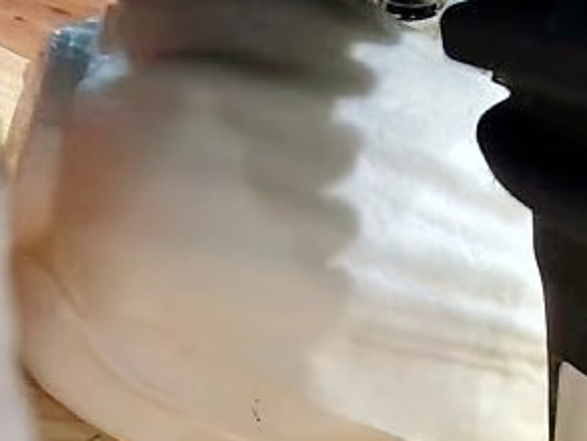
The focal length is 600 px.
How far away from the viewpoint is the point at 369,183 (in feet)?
0.352

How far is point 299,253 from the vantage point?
10.3 cm

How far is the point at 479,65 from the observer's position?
6.3 centimetres

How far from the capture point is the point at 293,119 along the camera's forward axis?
0.350ft

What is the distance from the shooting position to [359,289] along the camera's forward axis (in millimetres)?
105

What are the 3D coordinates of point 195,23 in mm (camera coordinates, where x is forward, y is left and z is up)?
(109, 16, 32)

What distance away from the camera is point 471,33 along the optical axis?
0.204 feet

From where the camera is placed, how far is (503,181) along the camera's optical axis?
0.065 meters

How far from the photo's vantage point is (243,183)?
0.102 m

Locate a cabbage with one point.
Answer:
(251, 287)

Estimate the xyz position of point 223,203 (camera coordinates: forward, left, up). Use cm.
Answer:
(10.1, 1.1, 0.2)
